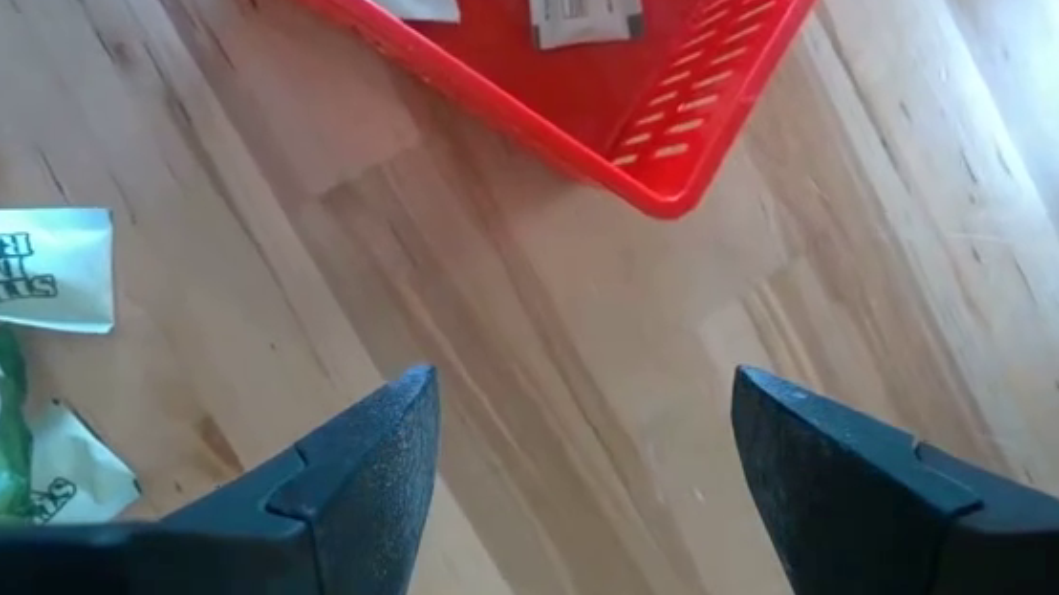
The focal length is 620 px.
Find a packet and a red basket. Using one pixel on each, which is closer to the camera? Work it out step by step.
Packet: pixel (14, 264), depth ≈ 15.2 cm
Red basket: pixel (629, 110), depth ≈ 18.7 cm
Depths: 15.2 < 18.7
Answer: packet
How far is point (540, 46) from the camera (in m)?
0.18
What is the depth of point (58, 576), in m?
0.04
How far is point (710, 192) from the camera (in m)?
0.19
